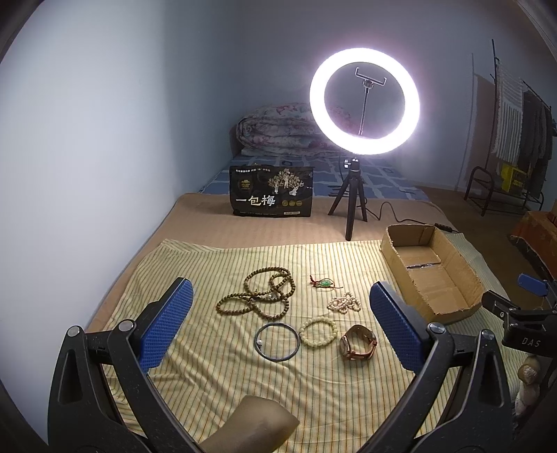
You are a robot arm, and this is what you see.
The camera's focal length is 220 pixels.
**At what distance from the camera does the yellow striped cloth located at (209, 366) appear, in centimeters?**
25.0 cm

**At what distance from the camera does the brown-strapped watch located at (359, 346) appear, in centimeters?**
27.8 cm

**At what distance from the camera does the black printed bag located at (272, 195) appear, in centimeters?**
59.6 cm

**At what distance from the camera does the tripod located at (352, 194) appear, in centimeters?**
51.5 cm

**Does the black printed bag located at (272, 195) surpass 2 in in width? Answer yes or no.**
yes

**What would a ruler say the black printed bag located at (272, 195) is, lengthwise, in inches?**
9.2 in

